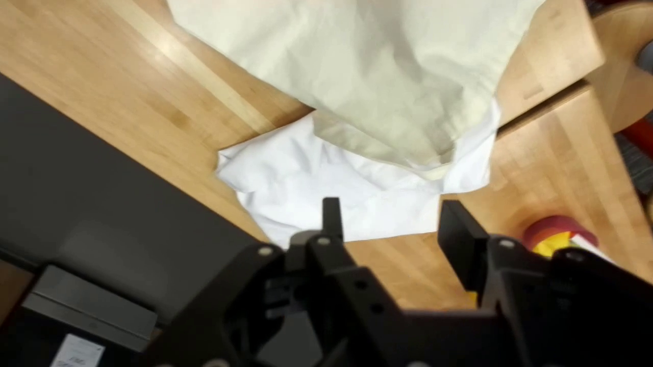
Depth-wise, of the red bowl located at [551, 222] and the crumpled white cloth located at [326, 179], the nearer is the crumpled white cloth.
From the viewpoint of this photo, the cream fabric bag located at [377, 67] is forty-four centimetres away.
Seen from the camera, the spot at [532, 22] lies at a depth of forty-six centimetres.
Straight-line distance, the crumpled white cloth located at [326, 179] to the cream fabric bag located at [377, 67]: nineteen centimetres.
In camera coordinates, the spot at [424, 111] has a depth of forty-six centimetres.
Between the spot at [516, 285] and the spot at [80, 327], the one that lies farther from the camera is the spot at [80, 327].
